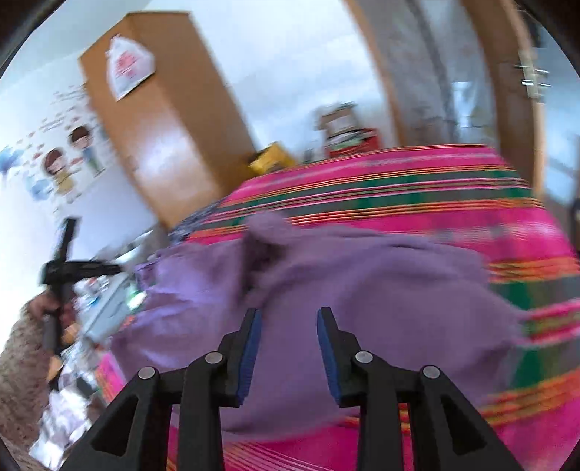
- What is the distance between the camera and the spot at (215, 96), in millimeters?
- The depth is 1226mm.
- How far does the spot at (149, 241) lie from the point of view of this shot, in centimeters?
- It's roughly 136.1cm from the lens.
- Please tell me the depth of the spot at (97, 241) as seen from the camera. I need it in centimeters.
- Somewhere near 117.7cm.
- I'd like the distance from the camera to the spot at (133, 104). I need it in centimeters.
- 87.0cm.
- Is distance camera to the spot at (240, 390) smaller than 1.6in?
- No.
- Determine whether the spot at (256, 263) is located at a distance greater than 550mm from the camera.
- No.
